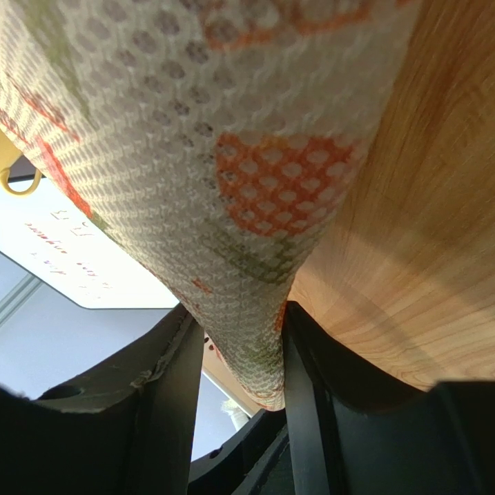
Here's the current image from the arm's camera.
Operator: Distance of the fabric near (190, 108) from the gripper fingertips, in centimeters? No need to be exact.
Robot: 10
